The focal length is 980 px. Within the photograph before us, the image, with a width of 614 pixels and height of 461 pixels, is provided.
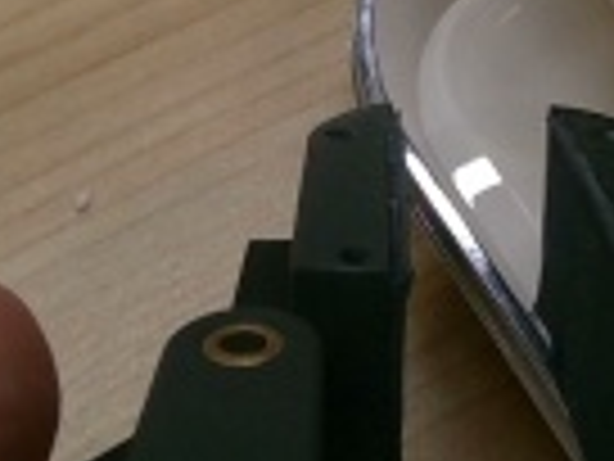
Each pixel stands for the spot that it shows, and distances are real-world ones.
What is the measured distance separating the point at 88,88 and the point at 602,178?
8.0 cm

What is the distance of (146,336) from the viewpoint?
0.414ft

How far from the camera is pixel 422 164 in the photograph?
0.103 m

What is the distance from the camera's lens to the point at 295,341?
7.0 cm

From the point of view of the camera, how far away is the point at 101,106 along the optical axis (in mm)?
138

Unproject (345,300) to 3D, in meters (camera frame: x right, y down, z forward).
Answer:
(0.003, 0.005, 0.075)

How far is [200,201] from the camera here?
0.133 m

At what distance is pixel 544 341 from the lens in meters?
0.095

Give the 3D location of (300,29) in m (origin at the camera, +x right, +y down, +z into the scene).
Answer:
(-0.001, -0.030, 0.142)

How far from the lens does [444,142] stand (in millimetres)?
122

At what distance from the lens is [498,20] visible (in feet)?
0.430

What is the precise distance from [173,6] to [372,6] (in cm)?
4.1

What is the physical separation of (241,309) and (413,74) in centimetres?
6.0

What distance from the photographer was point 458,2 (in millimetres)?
132

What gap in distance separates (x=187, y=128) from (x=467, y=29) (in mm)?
41

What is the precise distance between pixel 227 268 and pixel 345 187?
1.85 inches

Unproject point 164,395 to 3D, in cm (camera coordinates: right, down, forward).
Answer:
(-0.9, 1.1, 6.6)
